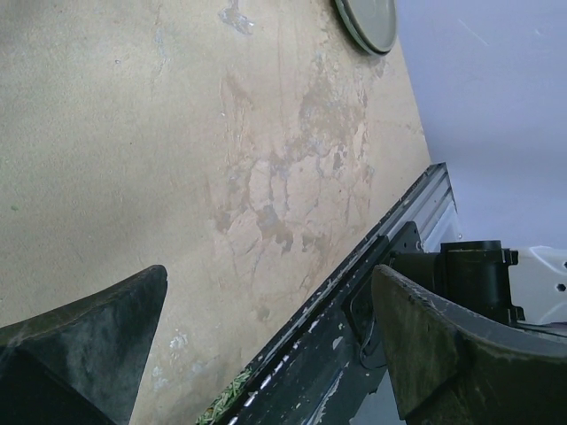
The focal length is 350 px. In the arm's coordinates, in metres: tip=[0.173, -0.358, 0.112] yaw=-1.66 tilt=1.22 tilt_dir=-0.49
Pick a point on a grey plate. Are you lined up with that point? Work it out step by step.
Grey plate: at (370, 19)
Spot straight below the gripper: (158, 279)
Offset right in the picture ~ 0.240 m
Offset up in the picture ~ 0.331 m
Picture right, in the arm's axes = (cos(yaw), sin(yaw)) = (cos(-1.66), sin(-1.66)) = (-0.089, -0.996)
Picture up, in the arm's axes = (-sin(yaw), cos(yaw)) = (0.996, -0.089)
Move = offset right * picture right + offset up * picture up = 0.240 * (-0.089, -0.996) + 0.331 * (0.996, -0.089) = (0.308, -0.268) m
New position = tip + move = (0.173, -0.358) + (0.308, -0.268) = (0.481, -0.626) m
Distance to move = sqrt(0.308**2 + (-0.268)**2) = 0.408 m
Lined up (within 0.02 m)? 0.408 >= 0.02, so no
